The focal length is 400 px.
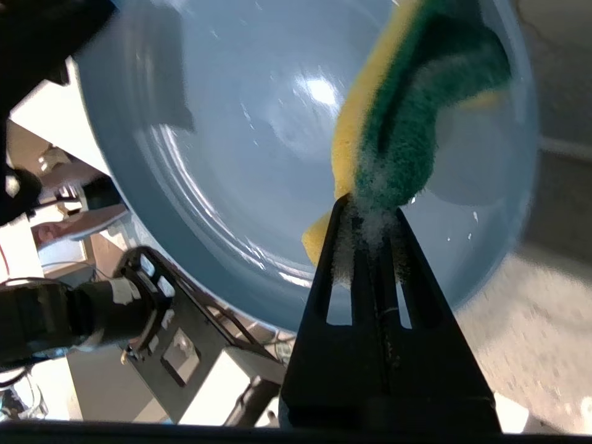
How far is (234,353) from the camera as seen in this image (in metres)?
0.480

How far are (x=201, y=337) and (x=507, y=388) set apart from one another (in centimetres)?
37.4

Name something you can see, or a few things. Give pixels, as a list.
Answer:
- grey-blue round plate [254,124]

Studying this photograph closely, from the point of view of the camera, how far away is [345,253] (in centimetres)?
10.6

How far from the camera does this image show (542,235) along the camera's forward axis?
0.204 metres

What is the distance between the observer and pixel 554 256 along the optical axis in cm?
19.8

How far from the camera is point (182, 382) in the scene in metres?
0.522

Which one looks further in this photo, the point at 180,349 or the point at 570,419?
the point at 180,349

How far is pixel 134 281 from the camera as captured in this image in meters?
0.551

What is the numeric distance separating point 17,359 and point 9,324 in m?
0.042

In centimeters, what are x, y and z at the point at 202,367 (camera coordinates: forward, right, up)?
(50.5, -11.5, -18.2)

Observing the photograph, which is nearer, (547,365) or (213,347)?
(547,365)

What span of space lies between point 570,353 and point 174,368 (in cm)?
46.8

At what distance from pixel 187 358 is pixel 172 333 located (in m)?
0.040

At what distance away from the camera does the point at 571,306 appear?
195mm

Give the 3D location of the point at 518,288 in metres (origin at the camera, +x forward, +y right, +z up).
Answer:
(0.211, 0.125, -0.037)

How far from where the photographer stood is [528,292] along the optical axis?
0.209m
